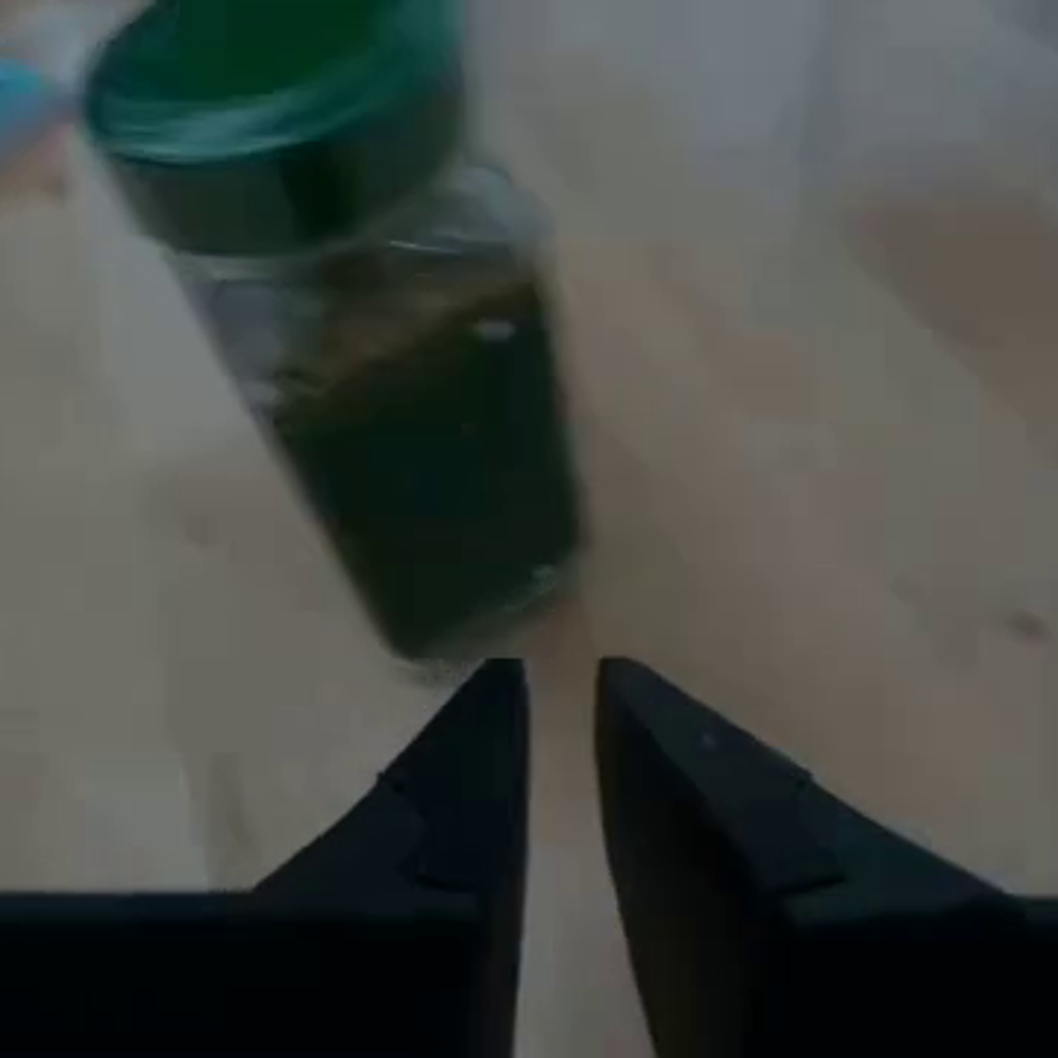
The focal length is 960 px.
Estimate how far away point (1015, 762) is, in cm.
15.0
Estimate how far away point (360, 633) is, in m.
0.185
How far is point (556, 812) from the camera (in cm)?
15.9
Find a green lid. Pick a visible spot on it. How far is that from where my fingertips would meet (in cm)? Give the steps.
Where the fingertips would meet: pixel (563, 693), depth ≈ 10.9 cm
Green lid: pixel (274, 104), depth ≈ 9.7 cm
Forward = object depth - fingertip depth = 9.7 - 10.9 = -1.2 cm
Right of the fingertips ≈ -3.1 cm
Down from the fingertips ≈ -6.2 cm
Distance = sqrt(forward^2 + right^2 + down^2) = sqrt((-1.2)^2 + (-3.1)^2 + (-6.2)^2) = 7.0 cm
